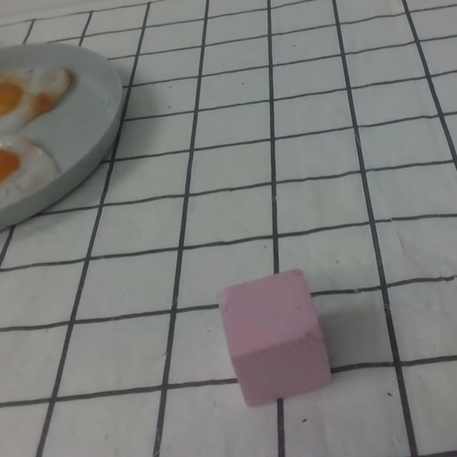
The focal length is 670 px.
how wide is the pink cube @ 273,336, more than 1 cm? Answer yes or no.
yes
